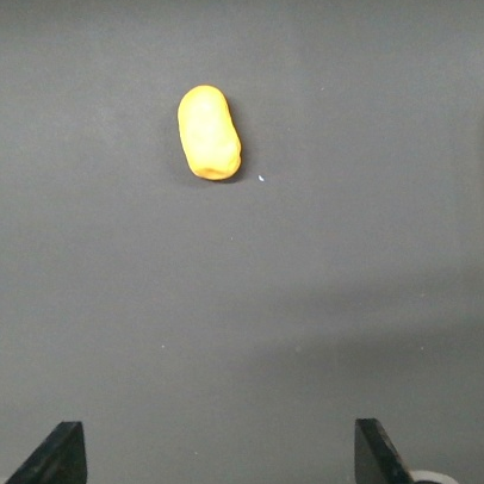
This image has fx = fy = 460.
Please report the distance between the fingertips and the potato located at [211, 142].
A: 7 inches
B: 14 inches
B
